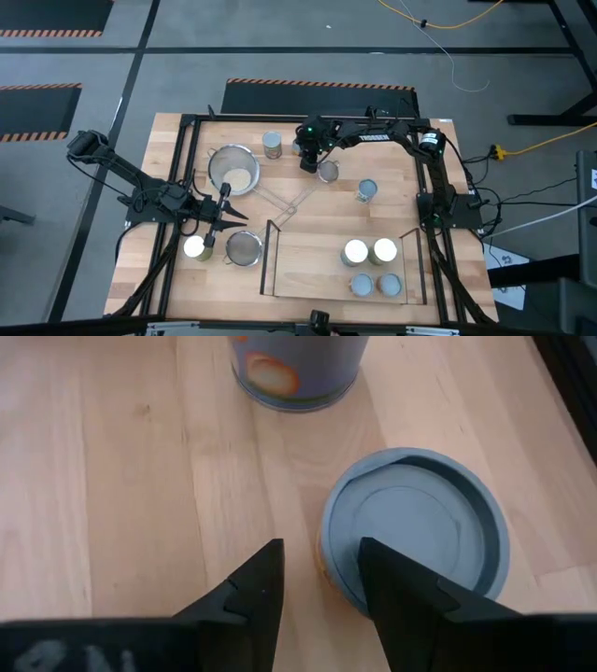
sideways alignment to the can at x=415, y=543 (centimetres; positive means right)	+3
the can at x=415, y=543 camera depth (centimetres)	11
